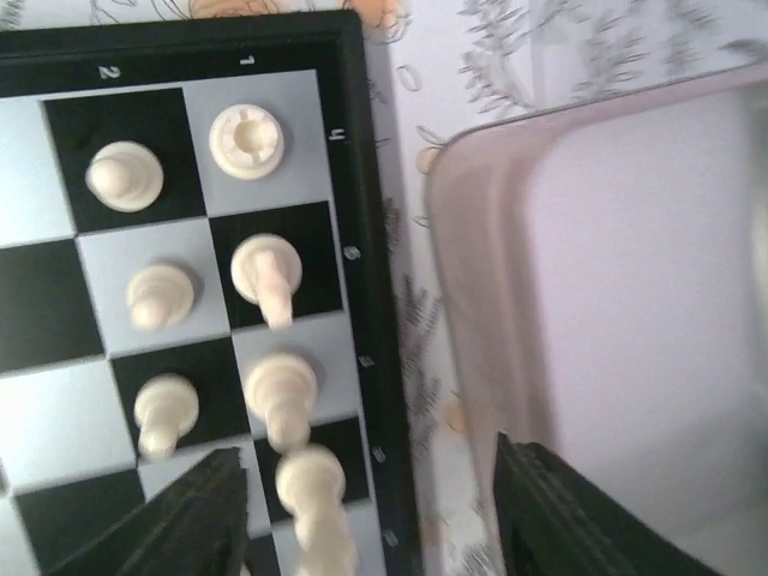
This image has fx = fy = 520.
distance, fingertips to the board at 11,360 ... 98 mm.
